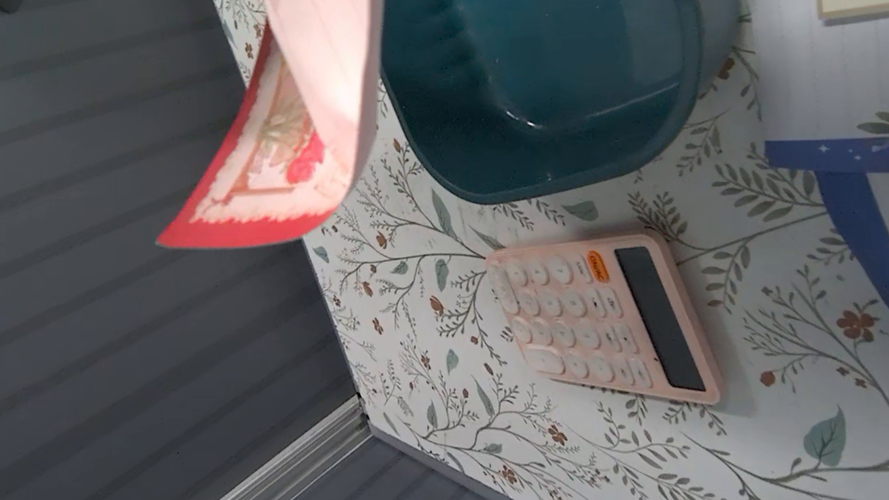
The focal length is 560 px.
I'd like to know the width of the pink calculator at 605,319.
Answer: 88 mm wide.
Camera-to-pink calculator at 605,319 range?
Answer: That's 308 mm.
